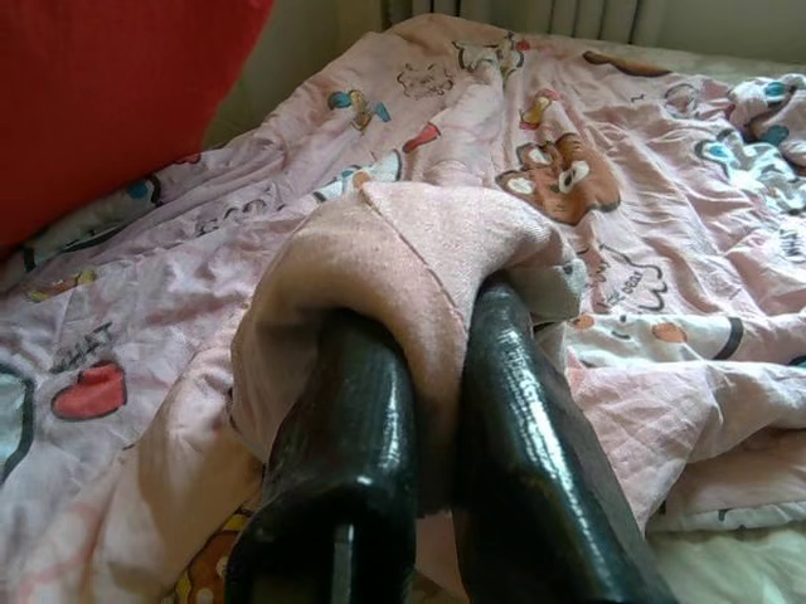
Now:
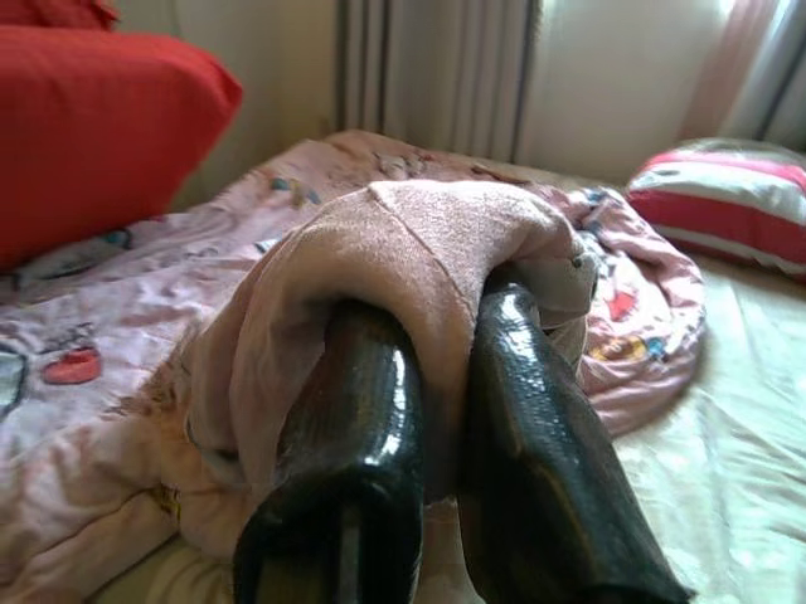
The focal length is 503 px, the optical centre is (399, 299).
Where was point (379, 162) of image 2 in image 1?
[461, 56]
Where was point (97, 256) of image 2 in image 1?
[123, 215]
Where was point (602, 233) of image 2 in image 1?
[788, 142]
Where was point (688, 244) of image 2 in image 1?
out of view
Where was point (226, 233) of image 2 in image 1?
[276, 174]
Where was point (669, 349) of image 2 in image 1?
out of view
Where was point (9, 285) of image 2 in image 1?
[20, 262]
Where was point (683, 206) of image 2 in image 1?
out of view
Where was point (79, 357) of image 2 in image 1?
[99, 377]
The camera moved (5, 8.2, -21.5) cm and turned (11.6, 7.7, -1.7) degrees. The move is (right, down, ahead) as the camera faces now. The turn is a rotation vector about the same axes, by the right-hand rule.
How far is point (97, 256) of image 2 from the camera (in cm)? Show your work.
In image 1: (123, 215)
Lens distortion: small
With the camera's turn undone = (123, 215) rotated by (-11.6, -7.7, 1.7) degrees = (34, 305)
Shift in x = 34 − 97 = -63 px
Pixels from centre = 34 − 399 = -365 px
Depth = (focal length × move right − pixels from centre × move ahead) ÷ shift = (503 × 5 − (-365) × (-21.5)) ÷ (-63) = (2515 − 7847.5) ÷ (-63) = -5332.5 ÷ (-63) = 84.6 cm
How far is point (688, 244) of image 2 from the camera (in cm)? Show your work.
In image 1: out of view, so can't triangulate
Depth ≈ 106.1 cm
